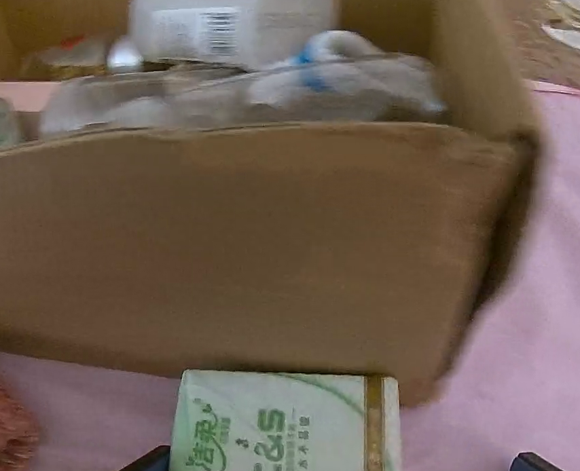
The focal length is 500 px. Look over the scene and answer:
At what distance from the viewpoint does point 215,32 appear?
204mm

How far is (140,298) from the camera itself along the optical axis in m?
0.121

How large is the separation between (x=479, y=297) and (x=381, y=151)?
50 millimetres

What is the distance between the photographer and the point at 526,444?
13.6 centimetres

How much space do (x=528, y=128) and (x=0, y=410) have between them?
0.163 meters

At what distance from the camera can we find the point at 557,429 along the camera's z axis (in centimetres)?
13.8

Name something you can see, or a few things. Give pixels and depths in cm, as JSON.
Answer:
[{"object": "cardboard box", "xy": [176, 252], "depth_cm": 10.4}, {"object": "green-and-white tissue pack", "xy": [288, 456], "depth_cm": 11.3}]

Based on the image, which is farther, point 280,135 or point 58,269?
point 58,269

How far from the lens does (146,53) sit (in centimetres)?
23.8

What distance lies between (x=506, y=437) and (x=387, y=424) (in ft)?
0.173

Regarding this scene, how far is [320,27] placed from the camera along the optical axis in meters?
0.226

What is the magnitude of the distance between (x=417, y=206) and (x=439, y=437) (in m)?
0.091

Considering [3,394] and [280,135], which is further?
[3,394]

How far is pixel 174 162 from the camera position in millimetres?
85

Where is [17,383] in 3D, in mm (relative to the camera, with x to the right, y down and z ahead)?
(-104, 50, 165)

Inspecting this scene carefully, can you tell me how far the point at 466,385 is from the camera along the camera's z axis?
15.3 centimetres

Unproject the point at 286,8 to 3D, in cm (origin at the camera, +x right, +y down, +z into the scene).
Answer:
(-0.4, -10.0, 20.6)
